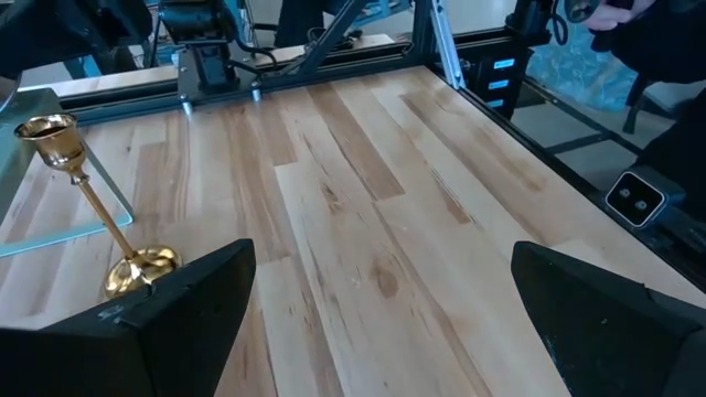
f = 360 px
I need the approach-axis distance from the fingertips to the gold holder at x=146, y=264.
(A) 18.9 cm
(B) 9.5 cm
A
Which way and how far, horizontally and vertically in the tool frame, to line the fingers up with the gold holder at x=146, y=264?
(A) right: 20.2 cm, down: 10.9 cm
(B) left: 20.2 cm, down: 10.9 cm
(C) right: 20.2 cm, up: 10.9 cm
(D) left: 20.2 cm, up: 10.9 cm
B
